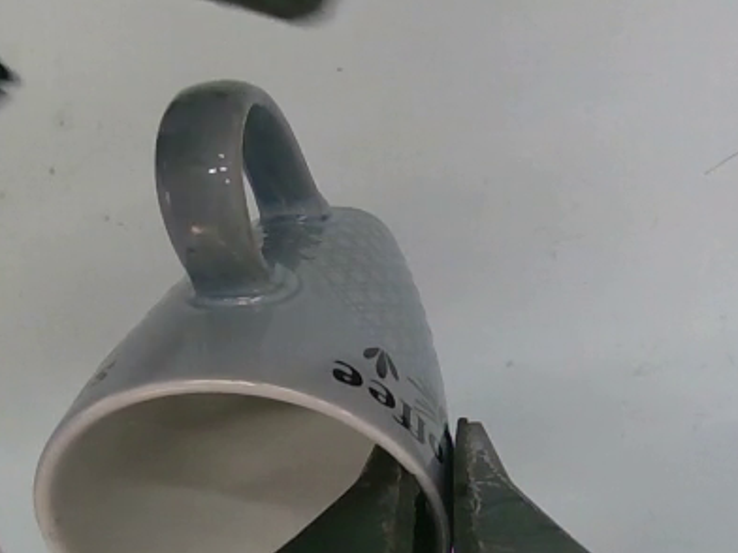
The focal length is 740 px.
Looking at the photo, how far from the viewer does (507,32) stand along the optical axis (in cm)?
35.4

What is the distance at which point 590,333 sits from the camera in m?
0.38

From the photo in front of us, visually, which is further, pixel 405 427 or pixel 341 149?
pixel 341 149

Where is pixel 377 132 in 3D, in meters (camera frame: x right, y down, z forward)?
(0.005, -0.075, 0.396)

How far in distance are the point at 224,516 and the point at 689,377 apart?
0.918 ft

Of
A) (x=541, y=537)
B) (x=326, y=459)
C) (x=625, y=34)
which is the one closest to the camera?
(x=541, y=537)

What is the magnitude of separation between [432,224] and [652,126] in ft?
0.40

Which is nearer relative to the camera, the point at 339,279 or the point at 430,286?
the point at 339,279

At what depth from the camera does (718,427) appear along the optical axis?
358mm

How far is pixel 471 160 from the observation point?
37.8 centimetres

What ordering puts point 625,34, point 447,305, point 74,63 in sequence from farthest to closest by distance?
point 74,63 → point 447,305 → point 625,34

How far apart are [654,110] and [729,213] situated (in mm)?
60

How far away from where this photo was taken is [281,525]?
0.522 feet

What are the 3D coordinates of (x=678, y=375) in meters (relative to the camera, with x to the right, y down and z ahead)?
(0.159, 0.050, 0.361)

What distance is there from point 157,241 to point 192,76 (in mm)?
106

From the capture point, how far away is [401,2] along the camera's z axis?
0.37m

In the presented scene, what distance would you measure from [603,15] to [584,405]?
195 millimetres

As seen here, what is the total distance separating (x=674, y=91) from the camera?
32.8 centimetres

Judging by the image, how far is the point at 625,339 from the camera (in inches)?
14.48

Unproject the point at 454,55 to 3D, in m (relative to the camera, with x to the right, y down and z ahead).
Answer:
(0.043, -0.107, 0.368)

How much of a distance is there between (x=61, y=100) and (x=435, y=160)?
0.24 metres

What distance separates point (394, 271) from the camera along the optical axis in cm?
15.8
